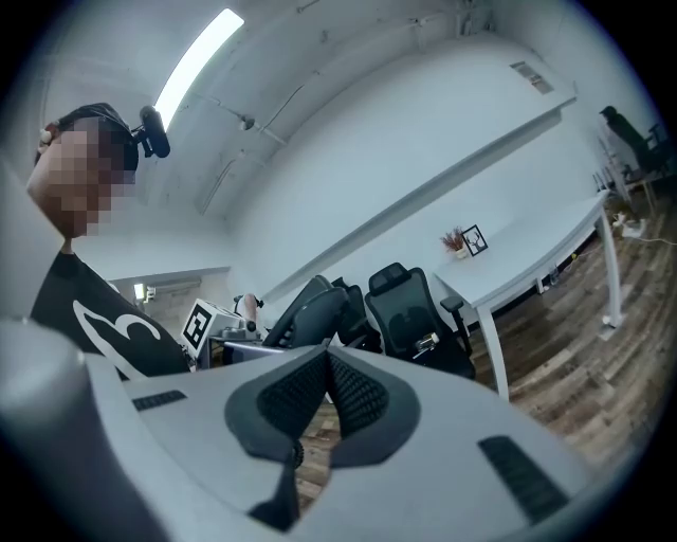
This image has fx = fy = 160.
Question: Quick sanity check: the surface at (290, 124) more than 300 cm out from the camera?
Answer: Nope.

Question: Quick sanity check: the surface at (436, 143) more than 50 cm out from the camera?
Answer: Yep.

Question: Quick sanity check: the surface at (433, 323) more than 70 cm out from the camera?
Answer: Yep.

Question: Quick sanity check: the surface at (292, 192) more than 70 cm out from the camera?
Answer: Yep.

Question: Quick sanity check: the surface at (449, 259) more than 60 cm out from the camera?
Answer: Yep.

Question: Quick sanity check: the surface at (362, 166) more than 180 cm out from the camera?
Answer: Nope.

